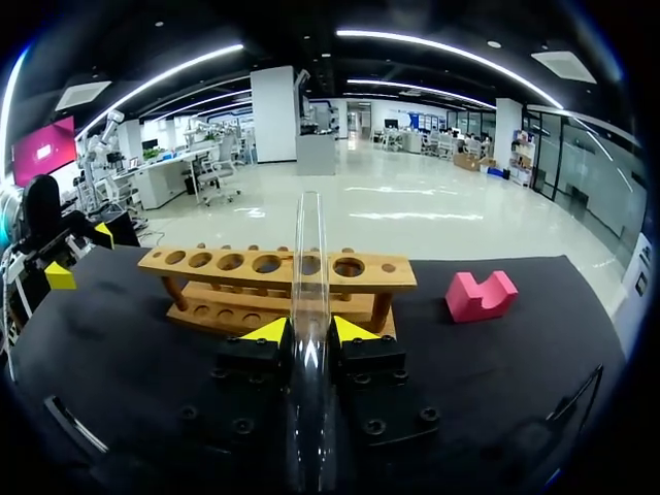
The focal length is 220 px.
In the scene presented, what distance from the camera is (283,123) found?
4.33 meters

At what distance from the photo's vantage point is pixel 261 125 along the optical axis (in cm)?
438.0

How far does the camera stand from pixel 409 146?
18.070 feet

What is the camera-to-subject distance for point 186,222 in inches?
93.64

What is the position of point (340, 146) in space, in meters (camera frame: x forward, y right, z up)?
(5.374, 0.641, 2.463)

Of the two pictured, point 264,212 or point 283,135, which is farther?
point 283,135

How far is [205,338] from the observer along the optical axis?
0.18 meters

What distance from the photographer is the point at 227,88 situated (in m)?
4.44

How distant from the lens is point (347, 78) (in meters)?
4.66

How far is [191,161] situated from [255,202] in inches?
52.33

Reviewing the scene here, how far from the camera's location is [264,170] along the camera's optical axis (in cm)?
436.4

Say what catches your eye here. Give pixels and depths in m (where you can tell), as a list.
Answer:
- pink block [480,295]: 0.169 m
- clear glass test tube [309,310]
- wooden rack [279,281]: 0.141 m

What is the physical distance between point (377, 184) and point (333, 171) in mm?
876

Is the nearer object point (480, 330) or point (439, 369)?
point (439, 369)

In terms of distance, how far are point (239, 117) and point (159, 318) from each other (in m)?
6.22

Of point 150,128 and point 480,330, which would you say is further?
point 150,128

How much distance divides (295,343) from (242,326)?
0.376ft

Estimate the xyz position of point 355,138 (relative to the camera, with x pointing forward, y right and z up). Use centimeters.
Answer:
(553.9, 107.5, 282.2)
